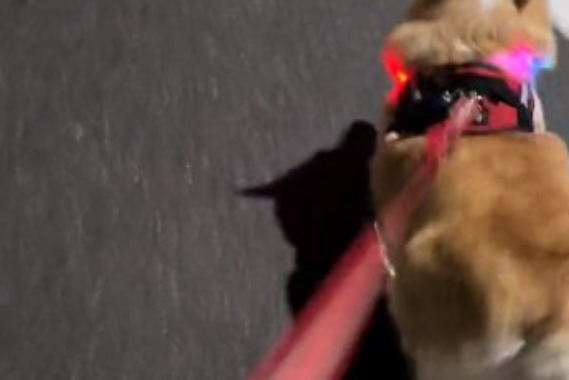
depth of the dog harness at x=456, y=85
Answer:
2.11 m
Quick one: depth of the surface at x=53, y=68?
Answer:
2.53 m
Tell me the distance from the viewpoint to the surface at x=286, y=144.
Answer:
2.45 m
What is the depth value of the surface at x=238, y=66?
Answer:
2.54 m
Give the depth of the surface at x=180, y=37 relative to the camera.
Answer:
2.59 m
